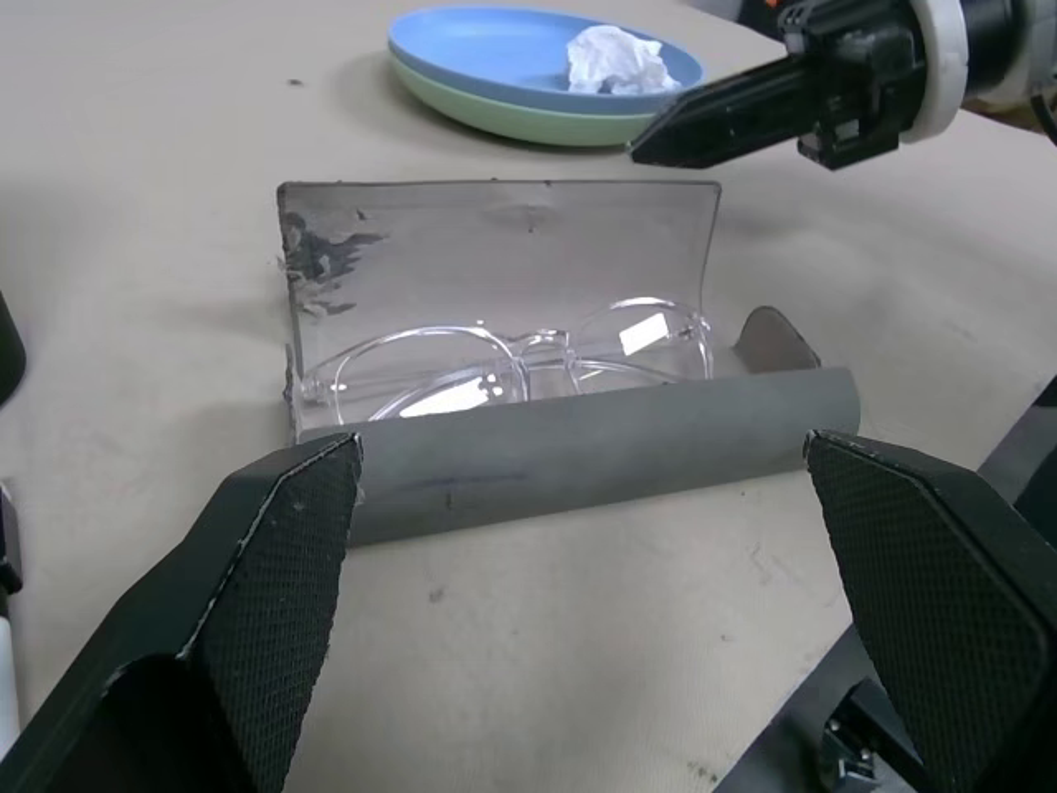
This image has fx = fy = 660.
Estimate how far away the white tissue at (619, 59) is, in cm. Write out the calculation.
Physical span ≈ 5.3 cm
Opposite edges: (568, 59), (661, 59)
Apparent span = 661 - 568 = 93 px
Distance = focal length * physical span / apparent span = 660 * 5.3 / 93 = 37.6 cm
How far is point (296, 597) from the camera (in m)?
0.076
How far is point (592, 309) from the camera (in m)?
0.239
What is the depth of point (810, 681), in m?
0.149
